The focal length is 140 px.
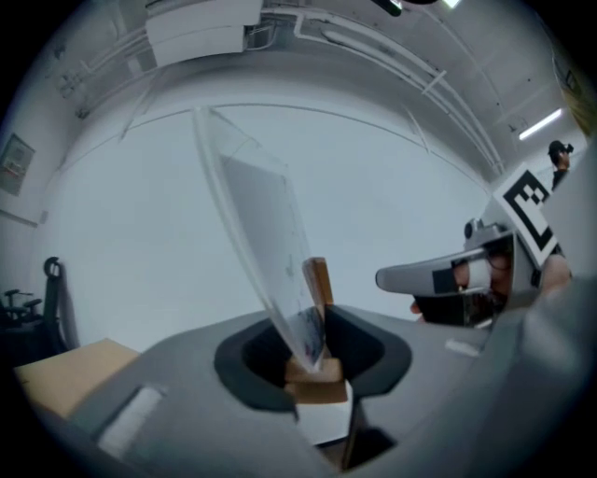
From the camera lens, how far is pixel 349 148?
738mm

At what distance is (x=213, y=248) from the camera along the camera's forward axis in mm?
493

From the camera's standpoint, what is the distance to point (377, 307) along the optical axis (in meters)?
0.565

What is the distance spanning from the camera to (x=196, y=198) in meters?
0.512

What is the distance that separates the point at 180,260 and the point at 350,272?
0.705 metres

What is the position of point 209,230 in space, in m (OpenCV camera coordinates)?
(-0.377, -0.031, 0.502)

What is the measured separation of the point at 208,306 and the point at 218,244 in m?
0.246

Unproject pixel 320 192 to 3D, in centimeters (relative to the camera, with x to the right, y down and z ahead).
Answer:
(7.7, -20.8, 63.0)

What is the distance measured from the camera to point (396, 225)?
685 millimetres

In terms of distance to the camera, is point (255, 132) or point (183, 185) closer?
point (183, 185)

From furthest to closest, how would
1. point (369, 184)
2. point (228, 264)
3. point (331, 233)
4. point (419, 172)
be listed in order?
point (419, 172) → point (369, 184) → point (331, 233) → point (228, 264)

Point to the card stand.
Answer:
[277, 271]

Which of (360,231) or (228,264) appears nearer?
(228,264)

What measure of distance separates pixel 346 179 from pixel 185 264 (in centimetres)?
83.0

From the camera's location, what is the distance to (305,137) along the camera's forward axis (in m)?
0.687

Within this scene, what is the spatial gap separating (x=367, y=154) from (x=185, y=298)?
1.198m

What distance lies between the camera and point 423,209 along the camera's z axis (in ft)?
2.523

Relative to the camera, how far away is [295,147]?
65.9 cm
